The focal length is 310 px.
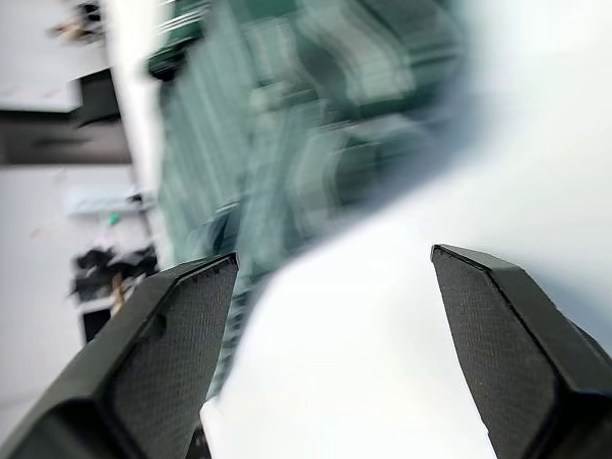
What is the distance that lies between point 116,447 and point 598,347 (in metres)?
0.09

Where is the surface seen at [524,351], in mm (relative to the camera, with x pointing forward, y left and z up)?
(55, -40, -23)

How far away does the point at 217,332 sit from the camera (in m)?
0.09

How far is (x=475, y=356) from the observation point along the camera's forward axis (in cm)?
7.2

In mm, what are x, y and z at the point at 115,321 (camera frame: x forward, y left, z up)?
(60, 37, -18)

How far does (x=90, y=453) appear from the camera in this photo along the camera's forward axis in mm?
48

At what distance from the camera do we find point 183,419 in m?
0.07

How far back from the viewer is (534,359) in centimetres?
5.2

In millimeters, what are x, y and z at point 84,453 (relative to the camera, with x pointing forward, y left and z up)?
(47, 35, -35)

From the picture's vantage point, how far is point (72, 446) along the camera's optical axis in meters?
0.04

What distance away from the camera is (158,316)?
0.06m

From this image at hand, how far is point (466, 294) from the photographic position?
3.04 inches

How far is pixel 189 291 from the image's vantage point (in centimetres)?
7.0
